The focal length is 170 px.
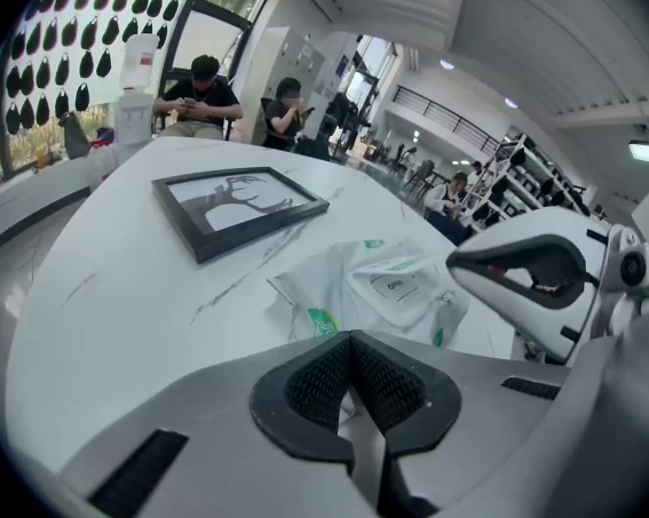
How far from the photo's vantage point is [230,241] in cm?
14.7

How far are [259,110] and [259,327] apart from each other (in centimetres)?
244.0

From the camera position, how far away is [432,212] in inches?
68.78

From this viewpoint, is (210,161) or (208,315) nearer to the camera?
(208,315)

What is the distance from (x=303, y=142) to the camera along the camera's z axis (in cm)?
161.8

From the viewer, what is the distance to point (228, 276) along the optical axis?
0.133 metres

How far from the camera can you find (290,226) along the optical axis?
0.212 meters

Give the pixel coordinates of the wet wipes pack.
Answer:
(367, 299)

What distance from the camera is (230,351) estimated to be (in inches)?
3.74

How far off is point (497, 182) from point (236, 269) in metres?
2.593

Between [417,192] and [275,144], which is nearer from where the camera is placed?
[275,144]

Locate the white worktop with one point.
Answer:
(100, 299)

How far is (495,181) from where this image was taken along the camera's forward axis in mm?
1381

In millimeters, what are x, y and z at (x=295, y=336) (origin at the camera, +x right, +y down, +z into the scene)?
(-22, 59, 127)

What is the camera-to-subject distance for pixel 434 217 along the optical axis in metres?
1.683

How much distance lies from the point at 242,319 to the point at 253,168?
268 mm

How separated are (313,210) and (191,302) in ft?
0.610

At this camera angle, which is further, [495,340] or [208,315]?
[495,340]

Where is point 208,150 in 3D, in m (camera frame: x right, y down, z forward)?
(-0.264, -0.235, 0.313)
